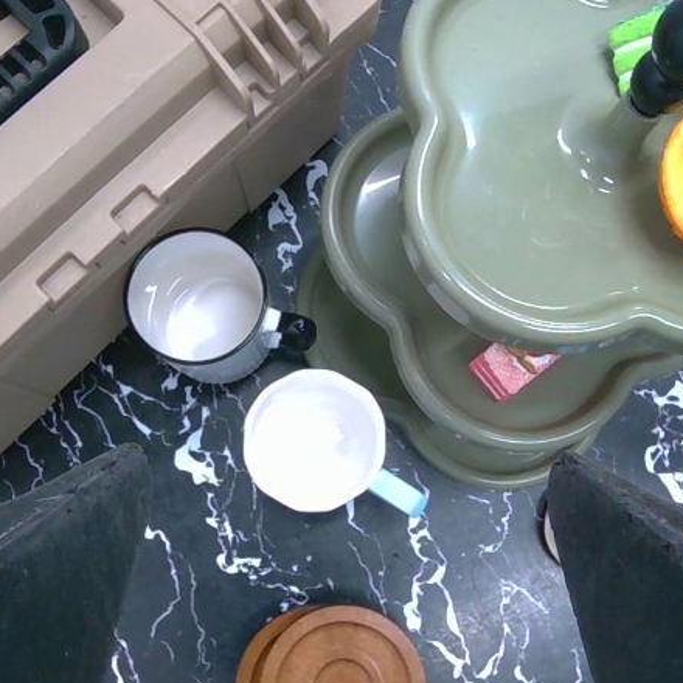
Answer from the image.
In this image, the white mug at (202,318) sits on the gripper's left.
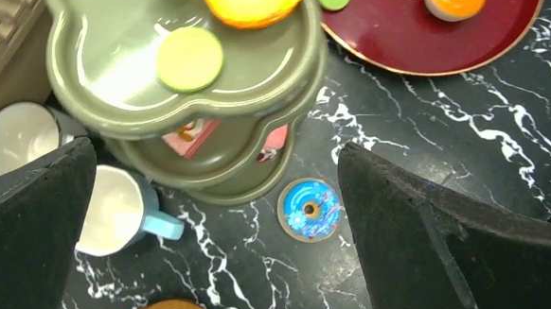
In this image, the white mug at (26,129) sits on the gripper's left.
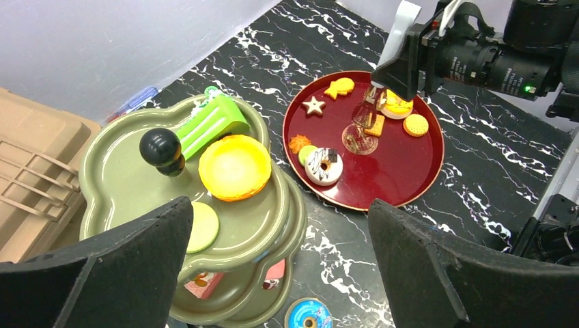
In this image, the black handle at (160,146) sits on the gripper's left.
